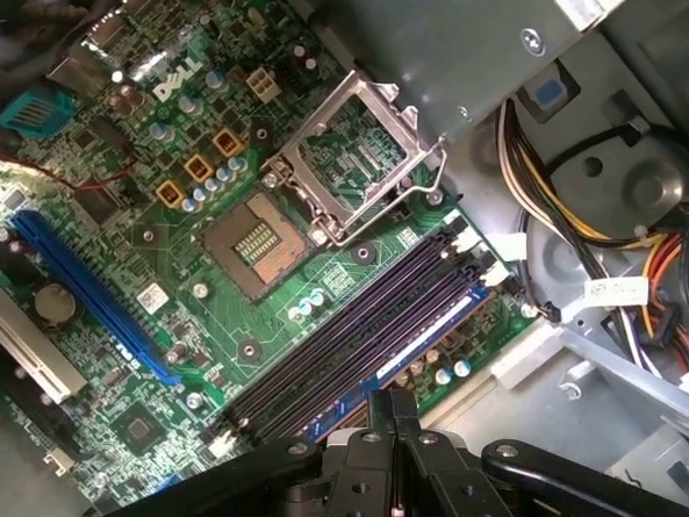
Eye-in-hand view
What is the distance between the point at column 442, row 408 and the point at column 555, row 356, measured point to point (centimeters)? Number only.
6.7
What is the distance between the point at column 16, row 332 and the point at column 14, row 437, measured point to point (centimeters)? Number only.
6.0
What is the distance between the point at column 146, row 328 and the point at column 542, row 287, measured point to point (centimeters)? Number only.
20.1
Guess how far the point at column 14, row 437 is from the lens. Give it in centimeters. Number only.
23.5
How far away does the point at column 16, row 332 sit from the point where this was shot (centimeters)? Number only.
21.8
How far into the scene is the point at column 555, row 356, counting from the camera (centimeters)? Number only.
23.9
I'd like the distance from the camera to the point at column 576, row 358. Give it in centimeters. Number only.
24.0
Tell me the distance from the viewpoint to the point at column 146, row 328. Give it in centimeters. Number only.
23.0
